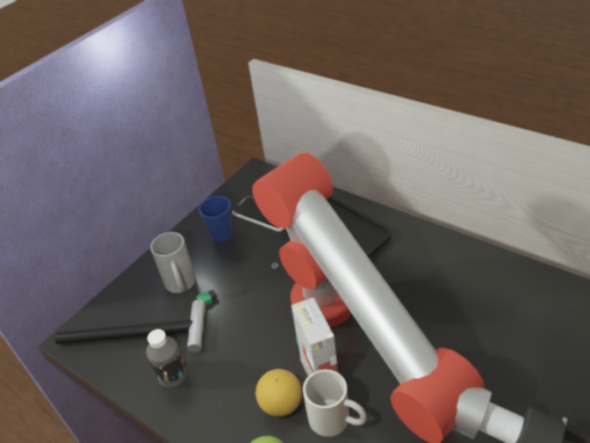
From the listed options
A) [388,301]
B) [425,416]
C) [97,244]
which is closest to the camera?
[425,416]

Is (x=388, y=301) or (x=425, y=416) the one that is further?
(x=388, y=301)

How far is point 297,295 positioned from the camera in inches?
48.07

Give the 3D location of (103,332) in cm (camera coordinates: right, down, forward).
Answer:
(-38.5, 22.3, 121.8)

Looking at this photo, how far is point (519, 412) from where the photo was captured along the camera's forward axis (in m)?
1.029

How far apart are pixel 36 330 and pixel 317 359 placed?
2.483 ft

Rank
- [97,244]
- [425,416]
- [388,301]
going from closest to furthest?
[425,416]
[388,301]
[97,244]

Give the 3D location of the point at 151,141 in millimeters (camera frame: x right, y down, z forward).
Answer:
(-357, -198, 1513)

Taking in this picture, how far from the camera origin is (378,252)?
52.43 inches

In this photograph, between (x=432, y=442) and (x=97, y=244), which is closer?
(x=432, y=442)

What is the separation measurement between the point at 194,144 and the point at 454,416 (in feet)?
3.395

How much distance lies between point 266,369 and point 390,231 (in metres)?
0.425

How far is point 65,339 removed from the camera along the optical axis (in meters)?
1.221

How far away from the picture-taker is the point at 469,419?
887 millimetres

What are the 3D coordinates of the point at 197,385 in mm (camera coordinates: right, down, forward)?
(-182, 305, 1133)

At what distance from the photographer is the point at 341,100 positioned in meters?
1.401

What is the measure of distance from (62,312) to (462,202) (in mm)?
975

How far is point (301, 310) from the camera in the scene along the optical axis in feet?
3.368

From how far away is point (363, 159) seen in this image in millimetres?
1477

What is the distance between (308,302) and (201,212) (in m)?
0.439

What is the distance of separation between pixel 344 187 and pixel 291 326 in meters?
0.494

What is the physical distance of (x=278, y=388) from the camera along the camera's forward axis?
1028 mm
